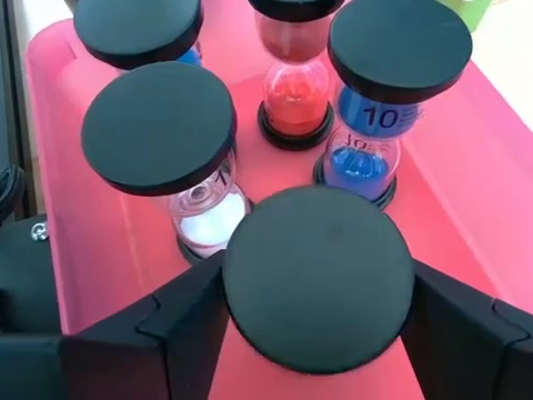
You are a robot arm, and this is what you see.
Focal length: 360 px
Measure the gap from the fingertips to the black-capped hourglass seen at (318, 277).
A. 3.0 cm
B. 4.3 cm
A
